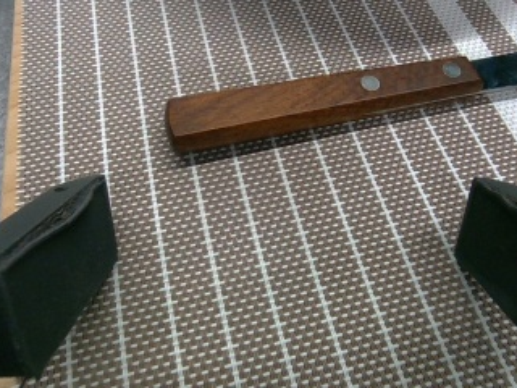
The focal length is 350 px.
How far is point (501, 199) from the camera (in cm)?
7.2
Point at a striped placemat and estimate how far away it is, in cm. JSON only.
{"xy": [288, 283], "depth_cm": 9.2}
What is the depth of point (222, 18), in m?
0.130
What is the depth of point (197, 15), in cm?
13.1
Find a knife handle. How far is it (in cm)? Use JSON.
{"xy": [223, 117], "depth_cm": 9.9}
